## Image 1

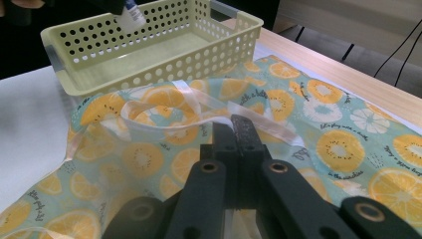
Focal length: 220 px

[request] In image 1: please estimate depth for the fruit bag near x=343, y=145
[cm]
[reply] ~25.1 centimetres
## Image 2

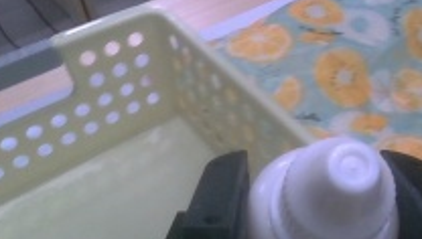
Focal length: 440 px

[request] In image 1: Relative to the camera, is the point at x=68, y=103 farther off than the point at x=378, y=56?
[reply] No
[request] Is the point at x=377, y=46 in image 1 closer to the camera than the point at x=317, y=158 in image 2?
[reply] No
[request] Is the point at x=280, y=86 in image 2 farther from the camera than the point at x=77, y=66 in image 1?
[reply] No
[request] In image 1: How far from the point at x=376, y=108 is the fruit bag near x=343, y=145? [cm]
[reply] ~7.9 centimetres
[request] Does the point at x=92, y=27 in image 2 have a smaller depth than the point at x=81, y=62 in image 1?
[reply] Yes
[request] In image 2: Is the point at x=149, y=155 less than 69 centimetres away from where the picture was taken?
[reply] Yes
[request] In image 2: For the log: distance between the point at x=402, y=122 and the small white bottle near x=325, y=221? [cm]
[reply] ~25.0 centimetres
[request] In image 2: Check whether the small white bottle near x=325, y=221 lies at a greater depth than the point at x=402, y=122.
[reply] No
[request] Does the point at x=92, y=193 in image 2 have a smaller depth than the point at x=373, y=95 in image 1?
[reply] Yes
